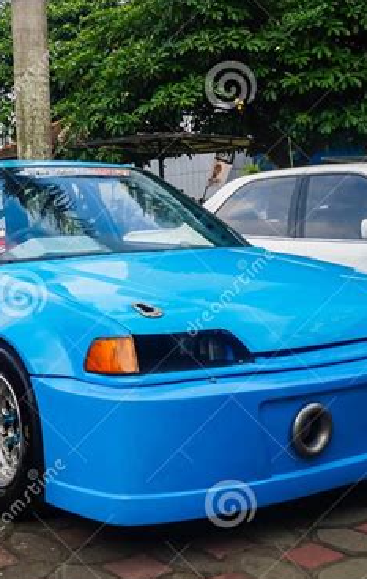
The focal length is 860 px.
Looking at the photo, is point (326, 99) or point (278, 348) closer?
point (278, 348)

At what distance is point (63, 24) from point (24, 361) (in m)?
23.4

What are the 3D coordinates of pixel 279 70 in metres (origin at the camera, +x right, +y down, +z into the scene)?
(1.36, -3.10, 11.98)

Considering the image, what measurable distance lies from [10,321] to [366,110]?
30.2 feet

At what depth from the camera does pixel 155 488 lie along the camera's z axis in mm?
2811

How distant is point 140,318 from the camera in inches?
116

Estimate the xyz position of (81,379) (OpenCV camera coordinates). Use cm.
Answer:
(-35, 30, 292)

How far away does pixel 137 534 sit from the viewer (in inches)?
127

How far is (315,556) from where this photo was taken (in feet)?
9.91

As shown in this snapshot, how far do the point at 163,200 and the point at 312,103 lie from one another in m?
8.12

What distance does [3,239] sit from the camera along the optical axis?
385 centimetres

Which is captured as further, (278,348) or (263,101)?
(263,101)

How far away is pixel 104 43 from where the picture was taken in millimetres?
13901

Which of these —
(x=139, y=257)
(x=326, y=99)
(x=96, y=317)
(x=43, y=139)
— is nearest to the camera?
(x=96, y=317)

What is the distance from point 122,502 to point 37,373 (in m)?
0.57

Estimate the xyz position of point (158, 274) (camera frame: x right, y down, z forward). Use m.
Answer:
(-0.10, -0.06, 3.42)

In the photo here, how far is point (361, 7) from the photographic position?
11718mm

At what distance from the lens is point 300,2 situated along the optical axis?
12.1 meters

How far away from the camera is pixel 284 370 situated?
3.06 meters

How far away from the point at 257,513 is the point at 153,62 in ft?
31.9

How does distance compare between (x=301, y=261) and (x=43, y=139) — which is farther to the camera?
(x=43, y=139)

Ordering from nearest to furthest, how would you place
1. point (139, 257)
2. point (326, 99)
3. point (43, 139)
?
point (139, 257) → point (43, 139) → point (326, 99)

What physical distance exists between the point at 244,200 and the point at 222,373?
3622 mm
